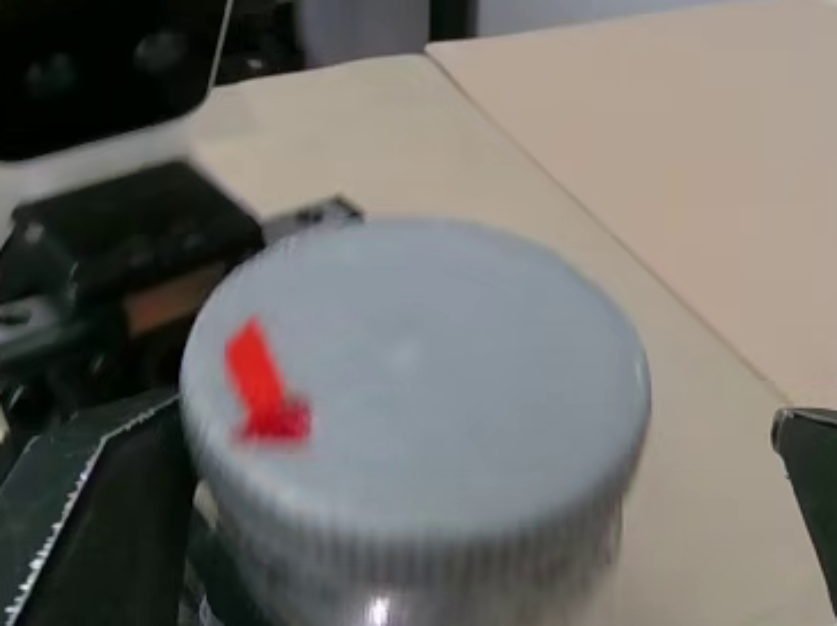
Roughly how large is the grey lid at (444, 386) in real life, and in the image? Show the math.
Physical size: about 4.7 cm
Edge pixels: (183, 415), (646, 364)
Apparent size = sqrt((646 - 183)^2 + (415 - 364)^2) = 466 px
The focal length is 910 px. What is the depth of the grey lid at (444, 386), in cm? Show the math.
Depth = focal length * physical size / apparent size = 910 * 4.7 / 466 = 9.2 cm
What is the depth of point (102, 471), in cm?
7.3
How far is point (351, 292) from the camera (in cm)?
10.0
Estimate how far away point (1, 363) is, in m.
0.144
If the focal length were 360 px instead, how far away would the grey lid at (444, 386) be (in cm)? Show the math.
Depth = focal length * physical size / apparent size = 360 * 4.7 / 466 = 3.6 cm
